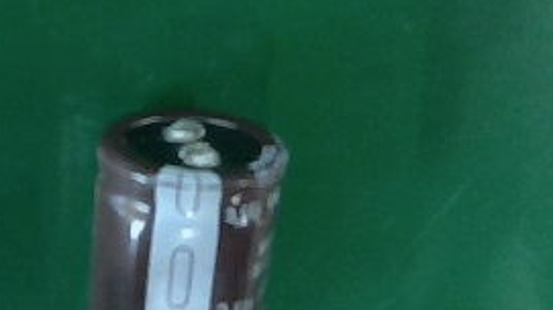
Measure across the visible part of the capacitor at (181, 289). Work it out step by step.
True span ≈ 2.9 cm
Endpoints: (92, 278), (262, 300)
Span in pixels = √((262 − 92)² + (300 − 278)²) = 171 px
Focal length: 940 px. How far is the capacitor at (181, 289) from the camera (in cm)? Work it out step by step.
Depth = focal length × true span / span in pixels = 940 × 2.9 / 171 = 15.9 cm
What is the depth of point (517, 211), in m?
0.20
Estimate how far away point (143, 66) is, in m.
0.17
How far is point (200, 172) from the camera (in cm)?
14.7
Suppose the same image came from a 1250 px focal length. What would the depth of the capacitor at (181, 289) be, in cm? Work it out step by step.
Depth = focal length × true span / span in pixels = 1250 × 2.9 / 171 = 21.2 cm
